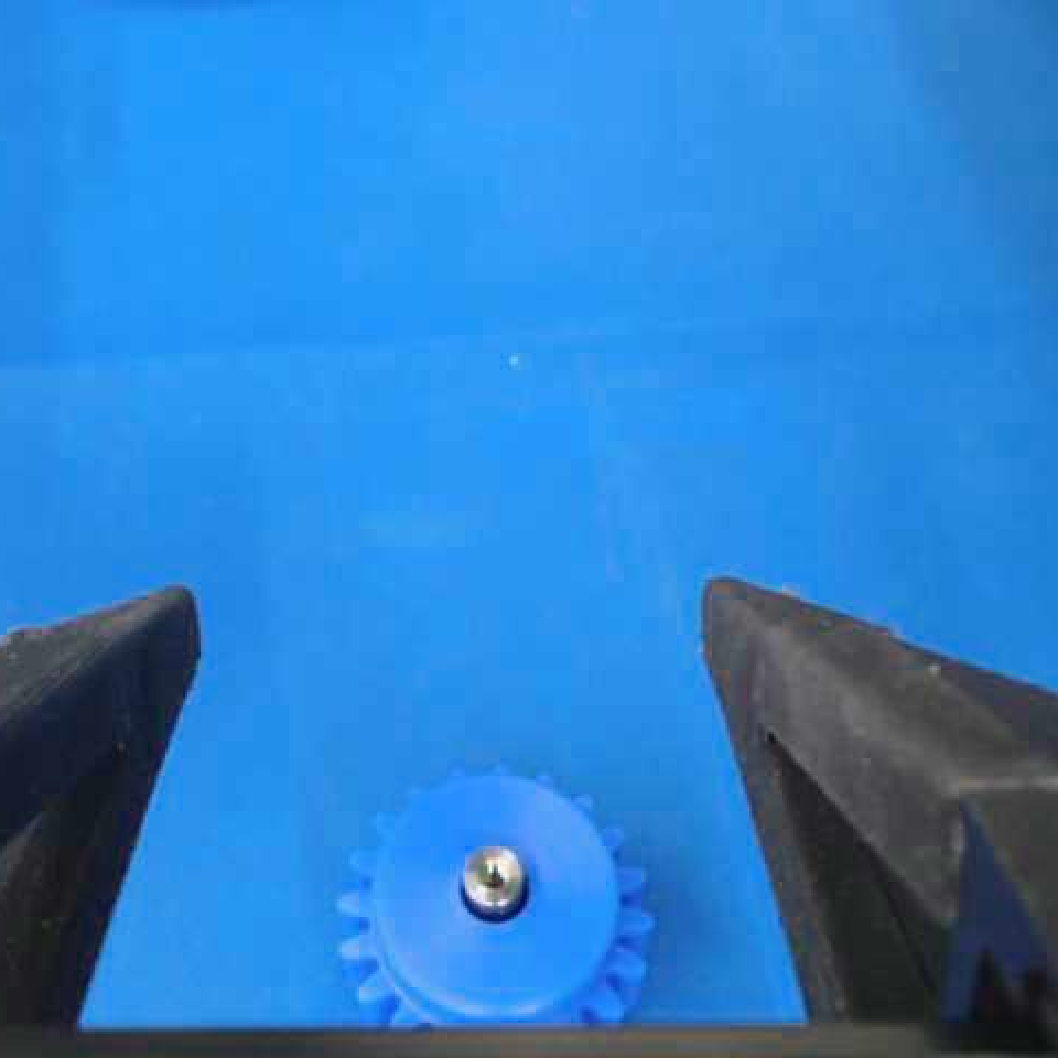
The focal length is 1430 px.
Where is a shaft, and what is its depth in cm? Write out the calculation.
Position in the image: (490, 880)
Endpoints: (494, 847), (494, 920)
Span in pixels = 920 - 847 = 73 px
Actual span ~ 1.4 cm
Depth = focal length * actual span / span in pixels = 1430 * 1.4 / 73 = 27.4 cm
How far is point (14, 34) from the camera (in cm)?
48.3
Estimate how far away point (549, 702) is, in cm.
34.6
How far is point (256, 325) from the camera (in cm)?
41.1
